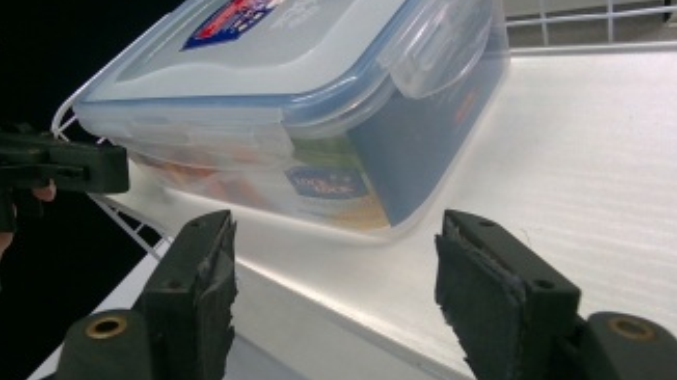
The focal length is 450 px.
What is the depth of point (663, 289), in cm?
11.8
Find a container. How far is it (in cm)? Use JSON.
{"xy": [293, 98], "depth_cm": 13.0}
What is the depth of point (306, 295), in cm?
16.8
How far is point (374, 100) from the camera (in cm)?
12.7
